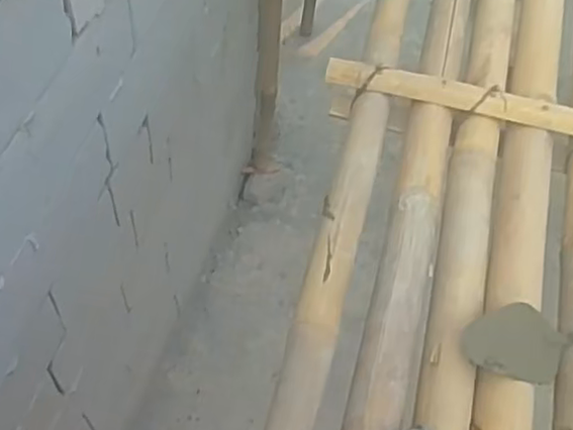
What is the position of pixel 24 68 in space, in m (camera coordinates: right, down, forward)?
(-0.399, -0.223, 0.959)

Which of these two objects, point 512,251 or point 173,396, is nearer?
point 512,251

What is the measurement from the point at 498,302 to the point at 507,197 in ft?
0.536

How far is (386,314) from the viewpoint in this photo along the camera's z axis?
0.747 m

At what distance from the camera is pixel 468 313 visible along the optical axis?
0.764 m

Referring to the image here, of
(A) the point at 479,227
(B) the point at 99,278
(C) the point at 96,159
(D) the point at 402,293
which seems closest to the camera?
(D) the point at 402,293

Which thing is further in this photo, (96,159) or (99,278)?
(99,278)

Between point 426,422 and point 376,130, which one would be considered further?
point 376,130

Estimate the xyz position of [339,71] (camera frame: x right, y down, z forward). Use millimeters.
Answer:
(73, -208, 970)

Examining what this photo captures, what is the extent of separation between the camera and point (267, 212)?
9.783ft

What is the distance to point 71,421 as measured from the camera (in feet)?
5.446

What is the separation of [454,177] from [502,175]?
69 mm

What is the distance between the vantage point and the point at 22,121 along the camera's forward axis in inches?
39.29

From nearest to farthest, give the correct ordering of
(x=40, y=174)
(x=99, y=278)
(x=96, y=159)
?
(x=40, y=174) < (x=96, y=159) < (x=99, y=278)

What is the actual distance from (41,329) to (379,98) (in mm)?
851

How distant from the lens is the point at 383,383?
0.700m

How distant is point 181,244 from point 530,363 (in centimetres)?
160.9

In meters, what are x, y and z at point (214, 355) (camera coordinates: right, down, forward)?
(-0.285, 0.557, 2.484)

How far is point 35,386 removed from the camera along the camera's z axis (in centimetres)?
136.4

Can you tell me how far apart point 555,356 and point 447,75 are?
44.3 cm

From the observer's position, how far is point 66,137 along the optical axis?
1175 mm

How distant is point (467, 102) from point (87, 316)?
1050 mm

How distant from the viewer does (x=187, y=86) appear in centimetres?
185.2
